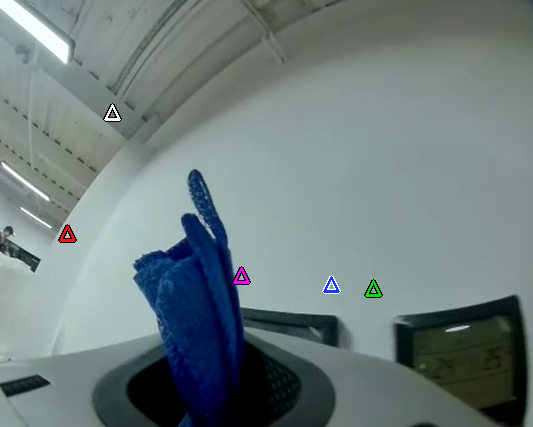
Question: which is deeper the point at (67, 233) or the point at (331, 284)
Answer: The point at (67, 233)

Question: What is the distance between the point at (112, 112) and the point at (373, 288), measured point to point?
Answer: Approximately 220.3 cm

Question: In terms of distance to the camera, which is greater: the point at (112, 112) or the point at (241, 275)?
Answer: The point at (112, 112)

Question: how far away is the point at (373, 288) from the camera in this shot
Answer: Approximately 12.0 cm

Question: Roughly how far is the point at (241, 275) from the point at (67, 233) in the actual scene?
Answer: Approximately 139.1 cm

